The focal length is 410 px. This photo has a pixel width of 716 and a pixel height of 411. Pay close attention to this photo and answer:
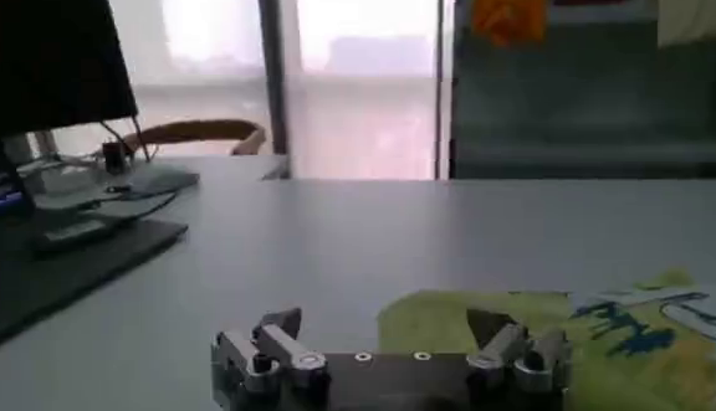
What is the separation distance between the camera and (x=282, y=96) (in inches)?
70.64

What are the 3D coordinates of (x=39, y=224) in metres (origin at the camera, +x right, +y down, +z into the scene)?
(-0.384, 0.023, 0.491)

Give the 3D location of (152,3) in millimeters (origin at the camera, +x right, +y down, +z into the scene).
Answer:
(-877, -862, 1760)

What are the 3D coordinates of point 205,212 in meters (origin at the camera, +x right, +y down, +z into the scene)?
(-0.204, 0.010, 0.550)

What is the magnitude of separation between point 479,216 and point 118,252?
397 mm

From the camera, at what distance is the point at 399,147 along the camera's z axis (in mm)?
1776

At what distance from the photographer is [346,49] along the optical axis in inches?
66.47

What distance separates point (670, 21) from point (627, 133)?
0.385 metres

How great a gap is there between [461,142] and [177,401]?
3.771 feet

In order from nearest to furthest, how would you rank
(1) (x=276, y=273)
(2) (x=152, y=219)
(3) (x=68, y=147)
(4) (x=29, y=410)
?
(4) (x=29, y=410) < (1) (x=276, y=273) < (2) (x=152, y=219) < (3) (x=68, y=147)

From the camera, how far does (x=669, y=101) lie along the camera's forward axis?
1391 millimetres

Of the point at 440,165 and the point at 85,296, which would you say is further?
the point at 440,165

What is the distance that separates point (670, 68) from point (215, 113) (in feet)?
5.812

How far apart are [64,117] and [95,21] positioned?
20.5 centimetres

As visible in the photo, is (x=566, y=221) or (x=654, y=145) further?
(x=654, y=145)

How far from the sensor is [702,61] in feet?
4.399

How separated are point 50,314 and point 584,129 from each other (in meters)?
1.484

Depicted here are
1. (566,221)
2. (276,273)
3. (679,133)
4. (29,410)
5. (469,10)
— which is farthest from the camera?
(679,133)

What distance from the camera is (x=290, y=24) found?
1.698 m

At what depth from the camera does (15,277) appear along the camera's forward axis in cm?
36.2

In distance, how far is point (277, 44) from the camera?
1.727 metres

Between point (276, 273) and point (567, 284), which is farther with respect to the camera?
point (276, 273)

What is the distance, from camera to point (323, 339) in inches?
11.12
